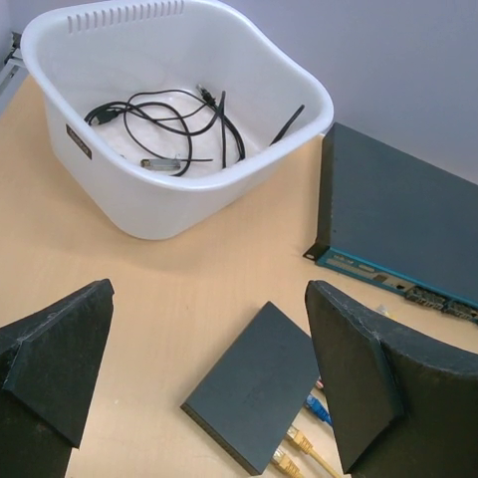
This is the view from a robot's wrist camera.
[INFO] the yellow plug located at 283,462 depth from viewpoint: 38.7 cm
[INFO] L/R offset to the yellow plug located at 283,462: right 6.4 cm
